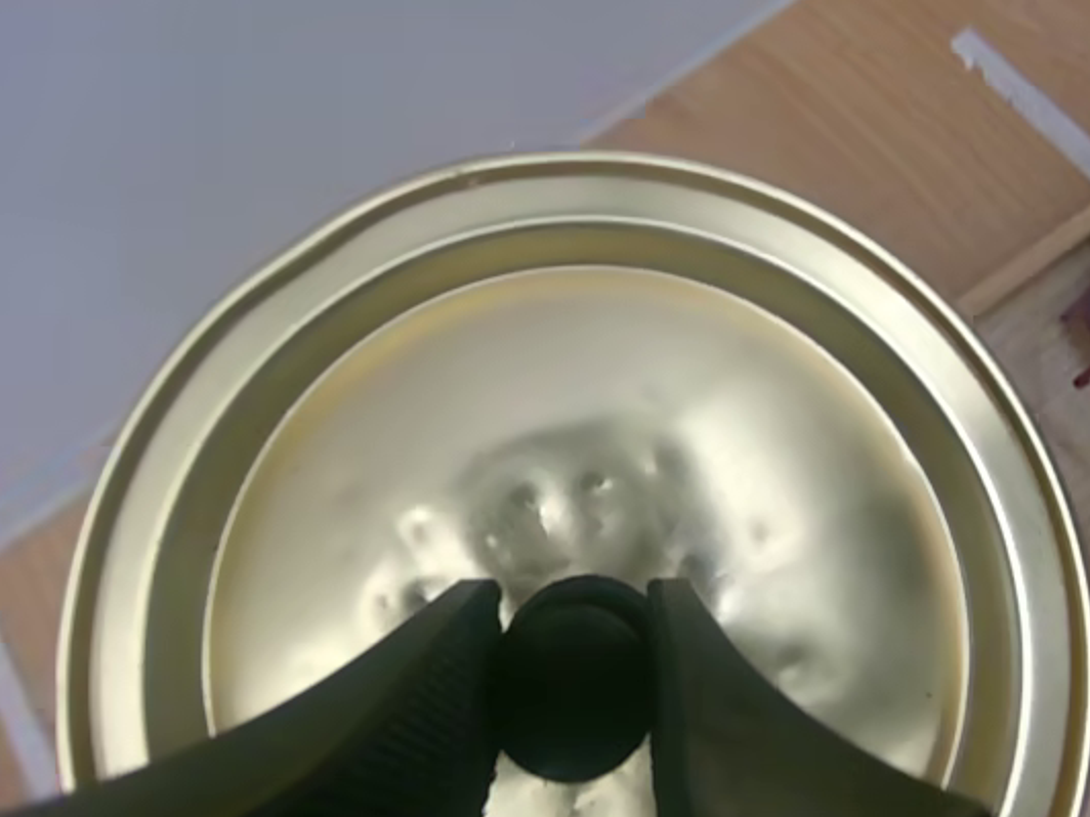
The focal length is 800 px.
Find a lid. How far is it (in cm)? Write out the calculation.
Location: (533, 371)
Edges: (117, 443), (1076, 548)
Size in pixels = sqrt((1076 - 117)**2 + (548 - 443)**2) = 965 px
Actual size ~ 16.5 cm
Distance = focal length * actual size / size in pixels = 800 * 16.5 / 965 = 13.7 cm
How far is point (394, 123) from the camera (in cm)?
34.2
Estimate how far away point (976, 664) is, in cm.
14.2
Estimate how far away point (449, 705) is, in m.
0.095
